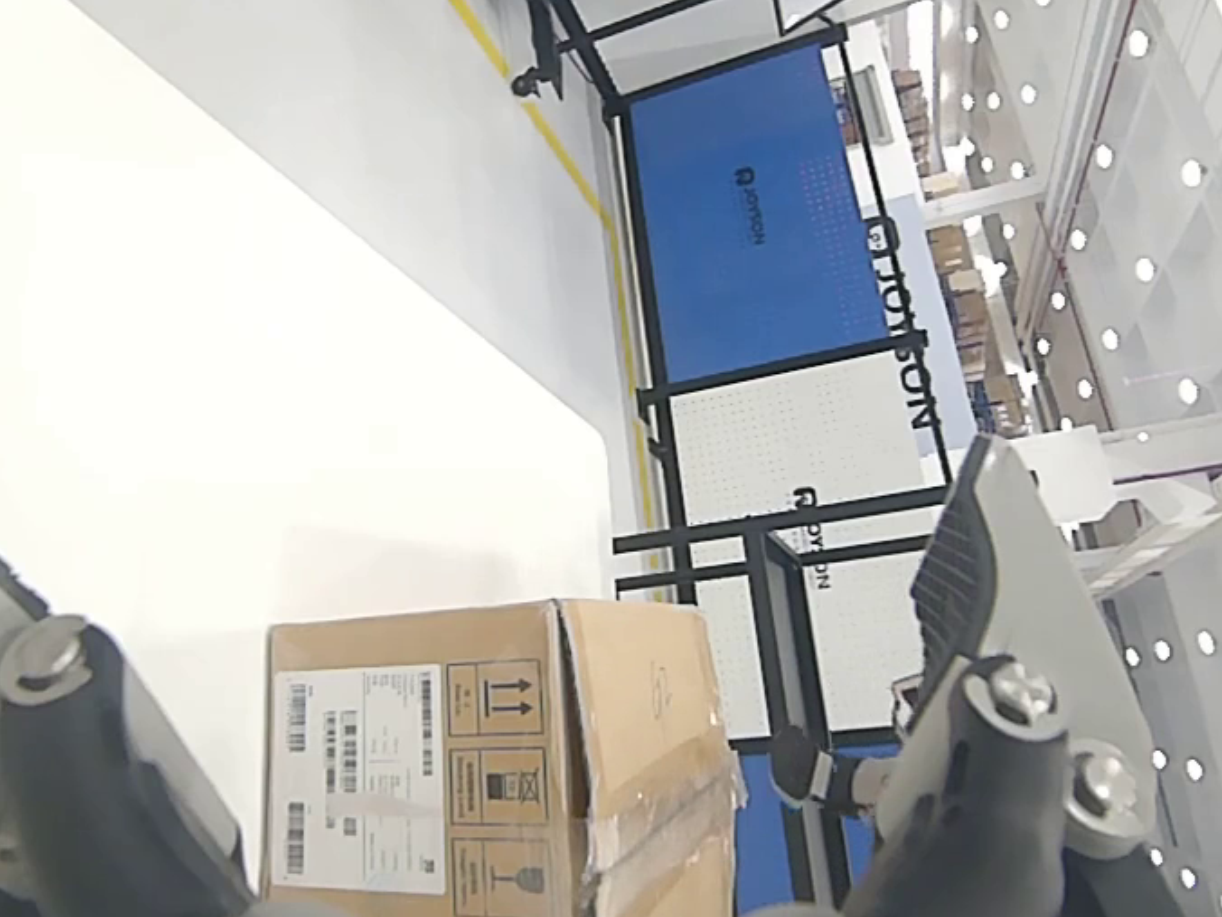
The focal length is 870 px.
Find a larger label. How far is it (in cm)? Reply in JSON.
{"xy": [355, 737], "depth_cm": 40.6}
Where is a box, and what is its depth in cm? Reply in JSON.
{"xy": [516, 791], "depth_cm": 37.7}
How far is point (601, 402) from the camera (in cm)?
325.2
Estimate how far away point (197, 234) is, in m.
0.454
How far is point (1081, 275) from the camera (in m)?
5.765
